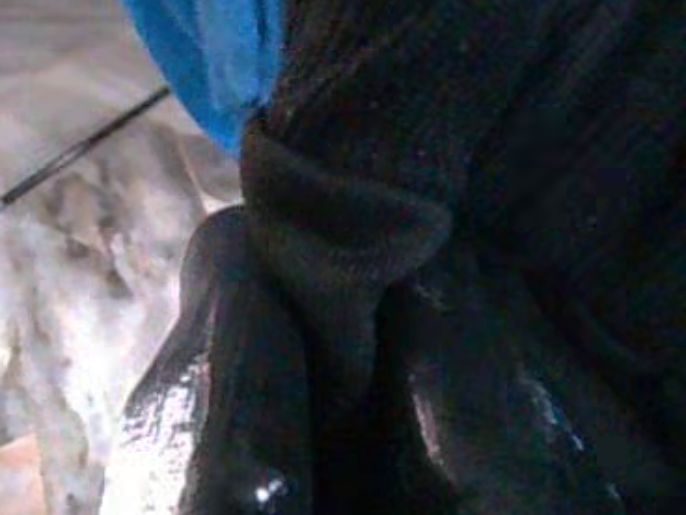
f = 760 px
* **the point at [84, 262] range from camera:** 42 in
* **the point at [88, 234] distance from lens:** 43 in
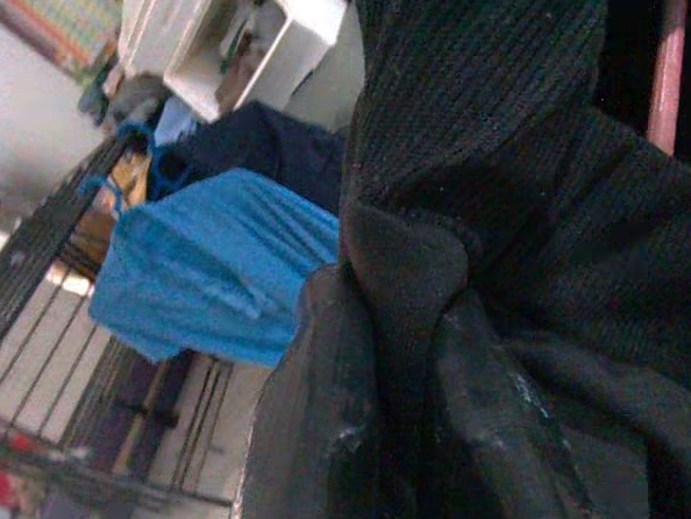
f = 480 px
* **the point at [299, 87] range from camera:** 45 in
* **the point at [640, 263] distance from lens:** 3 in
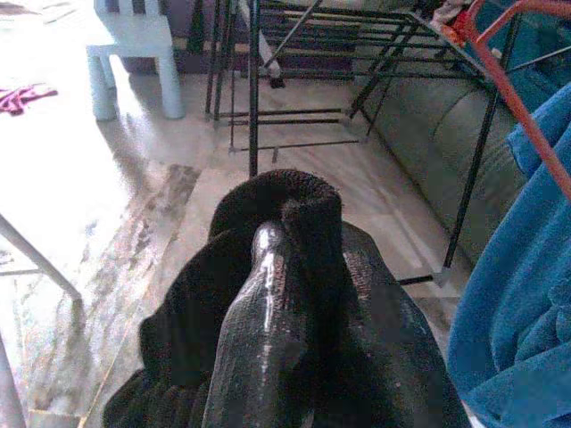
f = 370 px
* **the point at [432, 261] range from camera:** 42 in
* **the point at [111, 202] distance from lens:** 41 in
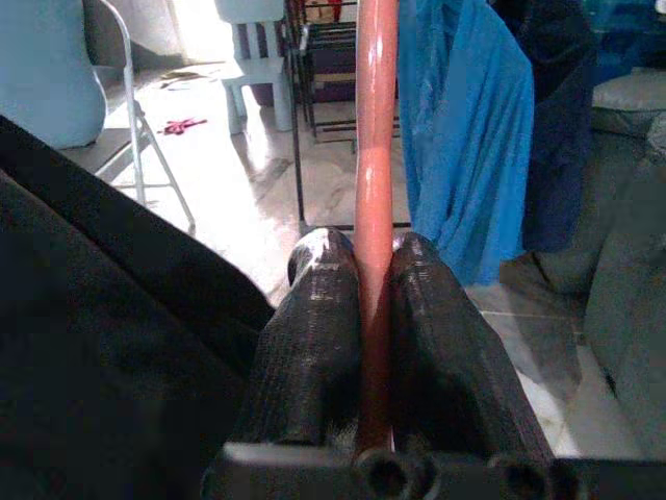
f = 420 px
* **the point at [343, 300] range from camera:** 3 in
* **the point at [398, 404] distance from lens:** 3 in
